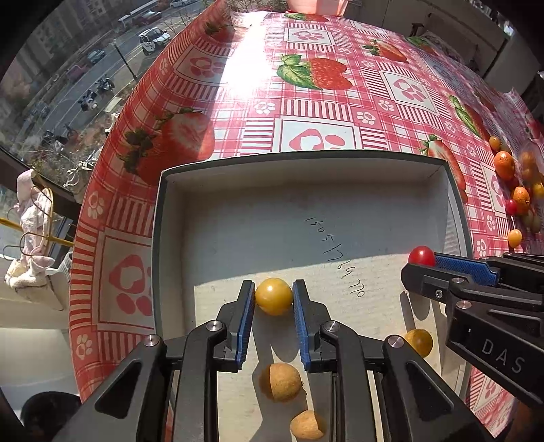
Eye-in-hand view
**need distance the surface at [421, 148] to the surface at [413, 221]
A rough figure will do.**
86 mm

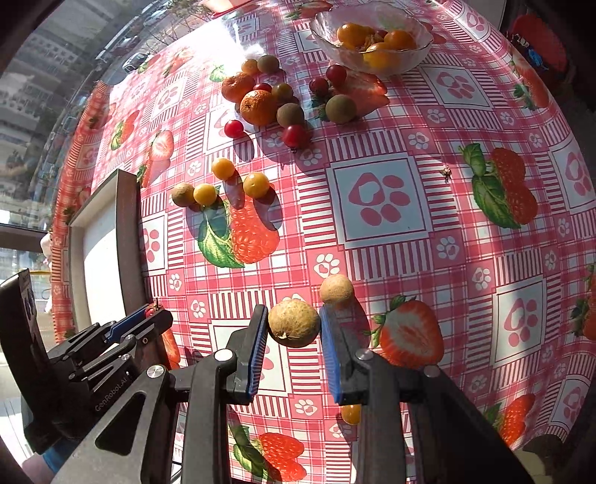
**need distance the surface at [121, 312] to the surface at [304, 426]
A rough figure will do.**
265 mm

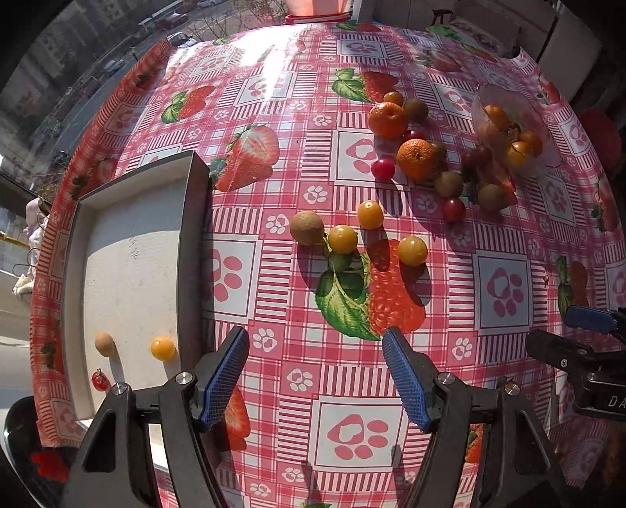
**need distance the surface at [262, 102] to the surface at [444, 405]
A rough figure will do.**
312 mm

